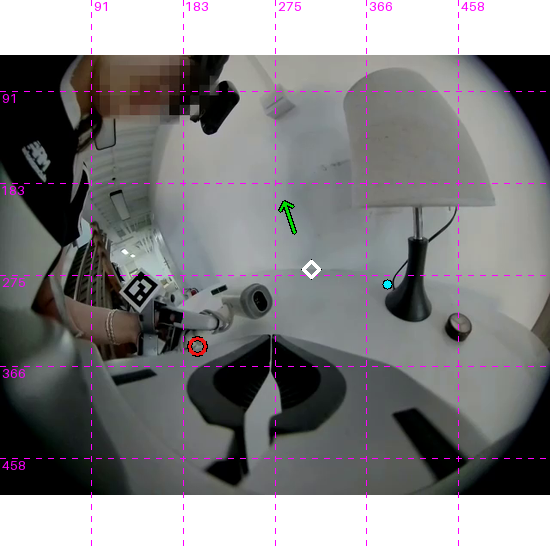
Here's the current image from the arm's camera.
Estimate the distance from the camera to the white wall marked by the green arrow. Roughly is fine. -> roughly 415 mm
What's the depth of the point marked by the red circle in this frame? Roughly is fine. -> roughly 212 mm
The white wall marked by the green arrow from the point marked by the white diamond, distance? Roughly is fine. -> roughly 261 mm
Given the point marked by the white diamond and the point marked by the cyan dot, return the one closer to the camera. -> the point marked by the cyan dot
